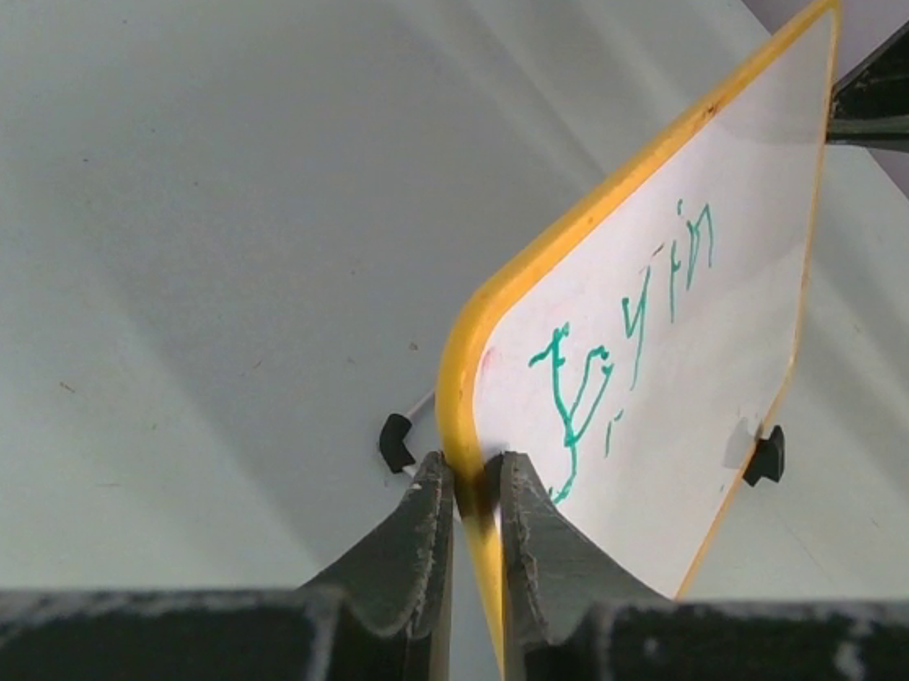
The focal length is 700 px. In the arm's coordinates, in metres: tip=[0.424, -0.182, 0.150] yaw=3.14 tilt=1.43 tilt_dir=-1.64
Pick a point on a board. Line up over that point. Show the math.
Board: pixel (621, 347)
Going straight down, the gripper lands at: (325, 613)
Gap right in the picture ~ 0.040 m
Gap up in the picture ~ 0.042 m
Picture right, in the arm's axes = (cos(yaw), sin(yaw)) = (cos(3.14), sin(3.14)) = (-1.000, 0.002)
Picture up, in the arm's axes = (-sin(yaw), cos(yaw)) = (-0.002, -1.000)
Move = gap right * picture right + gap up * picture up = 0.040 * (-1.000, 0.002) + 0.042 * (-0.002, -1.000) = (-0.040, -0.042) m
New position = tip + move = (0.424, -0.182) + (-0.040, -0.042) = (0.384, -0.224) m
Length of the move = sqrt((-0.040)**2 + (-0.042)**2) = 0.058 m
Already lined up (within 0.02 m)? 0.058 >= 0.02, so no
